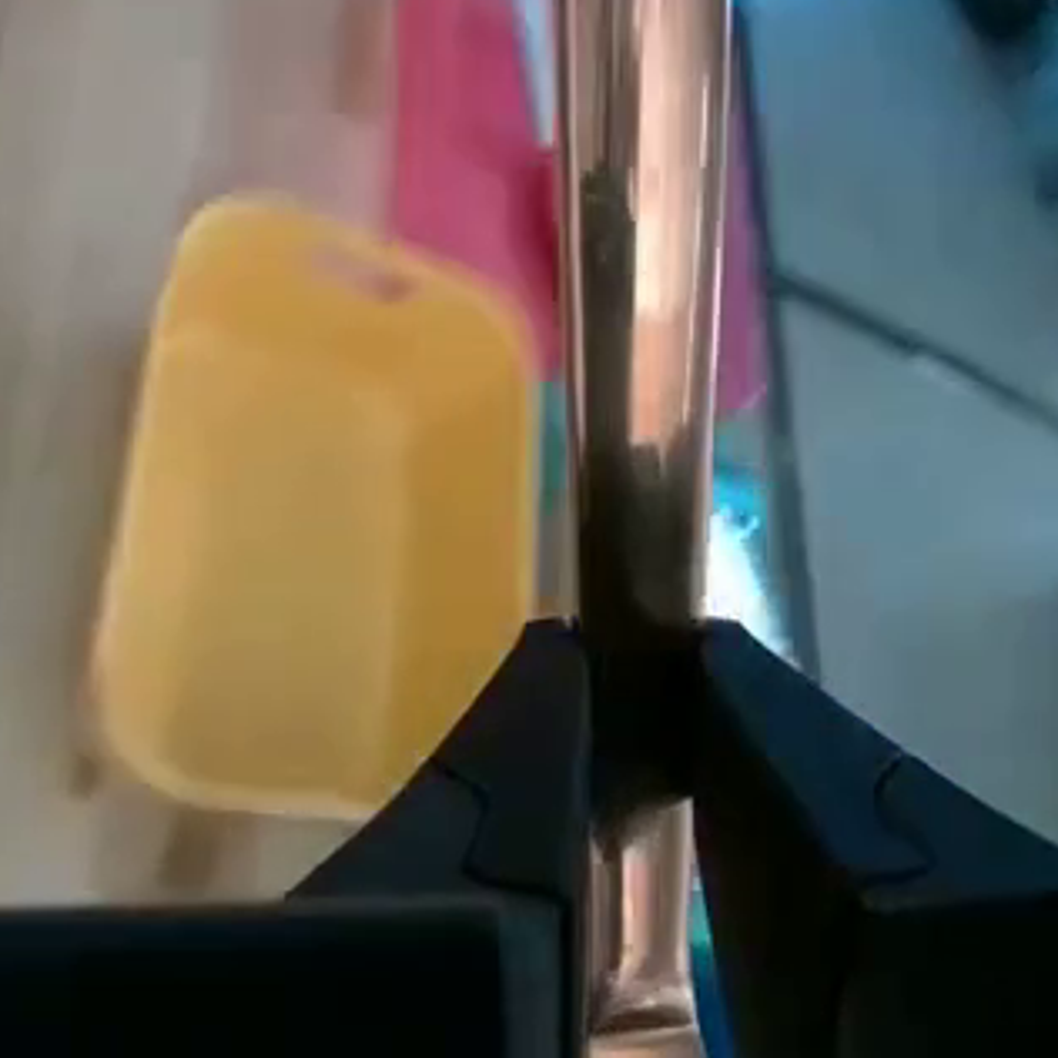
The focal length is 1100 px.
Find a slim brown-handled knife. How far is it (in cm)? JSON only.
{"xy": [637, 303], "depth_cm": 9.9}
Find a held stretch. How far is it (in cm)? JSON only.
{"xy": [637, 617], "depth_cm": 10.2}
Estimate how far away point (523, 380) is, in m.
0.43
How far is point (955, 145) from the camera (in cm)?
301.3
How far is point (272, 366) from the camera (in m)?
0.45
